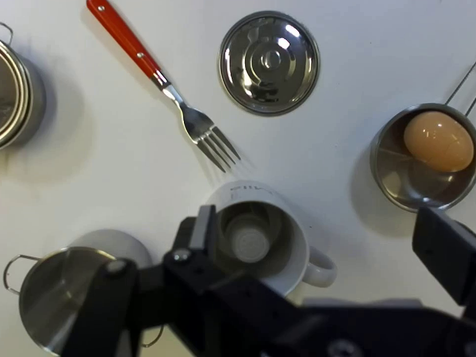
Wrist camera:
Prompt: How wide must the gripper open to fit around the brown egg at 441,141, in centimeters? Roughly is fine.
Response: Approximately 6 cm.

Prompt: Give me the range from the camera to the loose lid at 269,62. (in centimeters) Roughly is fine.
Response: Approximately 33 cm.

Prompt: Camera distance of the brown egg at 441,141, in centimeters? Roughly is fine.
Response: Approximately 31 cm.

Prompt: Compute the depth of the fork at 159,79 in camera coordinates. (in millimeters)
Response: Approximately 325 mm.

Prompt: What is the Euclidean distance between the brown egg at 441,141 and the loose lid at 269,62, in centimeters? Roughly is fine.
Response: Approximately 16 cm.

